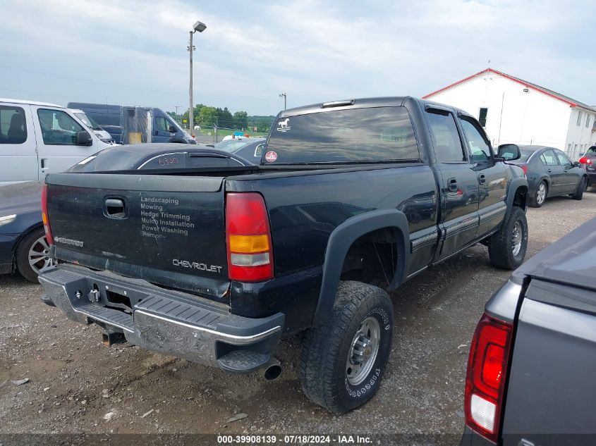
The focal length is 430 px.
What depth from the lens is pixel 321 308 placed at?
92.8 inches

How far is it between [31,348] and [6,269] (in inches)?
59.2

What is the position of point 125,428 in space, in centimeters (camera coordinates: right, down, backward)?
(-101, 121, -251)

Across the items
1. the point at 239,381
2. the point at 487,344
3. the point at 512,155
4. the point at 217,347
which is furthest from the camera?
the point at 512,155

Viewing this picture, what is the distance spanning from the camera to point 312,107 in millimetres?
4062

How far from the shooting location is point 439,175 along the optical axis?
347cm

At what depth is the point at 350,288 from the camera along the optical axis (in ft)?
8.59

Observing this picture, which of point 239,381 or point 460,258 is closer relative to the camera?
point 239,381

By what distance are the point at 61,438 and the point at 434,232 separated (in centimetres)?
286

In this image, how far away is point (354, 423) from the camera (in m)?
2.56

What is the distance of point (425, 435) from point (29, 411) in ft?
7.92

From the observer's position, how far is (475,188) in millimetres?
4094

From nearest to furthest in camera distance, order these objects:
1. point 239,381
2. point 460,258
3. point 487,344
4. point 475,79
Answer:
point 487,344
point 239,381
point 460,258
point 475,79

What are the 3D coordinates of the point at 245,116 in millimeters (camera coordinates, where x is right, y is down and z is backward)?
(-5147, -10503, -42188)

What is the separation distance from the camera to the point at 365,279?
10.8 ft

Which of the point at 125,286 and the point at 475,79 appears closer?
the point at 125,286

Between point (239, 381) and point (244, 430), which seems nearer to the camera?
point (244, 430)

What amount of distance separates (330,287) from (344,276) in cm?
79

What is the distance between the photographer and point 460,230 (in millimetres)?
3852

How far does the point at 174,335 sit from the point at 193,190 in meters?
0.72

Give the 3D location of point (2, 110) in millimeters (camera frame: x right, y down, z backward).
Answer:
(-4558, -1730, -6598)

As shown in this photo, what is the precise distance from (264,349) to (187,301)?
18.9 inches

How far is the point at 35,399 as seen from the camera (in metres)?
2.78
